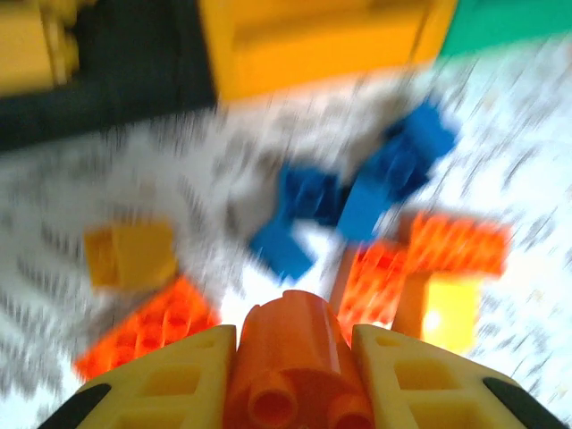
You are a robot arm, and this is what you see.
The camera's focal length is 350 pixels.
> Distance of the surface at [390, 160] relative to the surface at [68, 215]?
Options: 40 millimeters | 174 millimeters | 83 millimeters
174 millimeters
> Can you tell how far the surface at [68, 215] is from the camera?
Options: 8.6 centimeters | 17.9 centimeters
17.9 centimeters
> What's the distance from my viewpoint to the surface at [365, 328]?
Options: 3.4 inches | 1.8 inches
3.4 inches
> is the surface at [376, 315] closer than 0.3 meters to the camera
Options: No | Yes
Yes
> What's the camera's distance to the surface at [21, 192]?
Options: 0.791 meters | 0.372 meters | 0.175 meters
0.175 meters
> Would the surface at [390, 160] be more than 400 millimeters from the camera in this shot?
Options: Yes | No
No
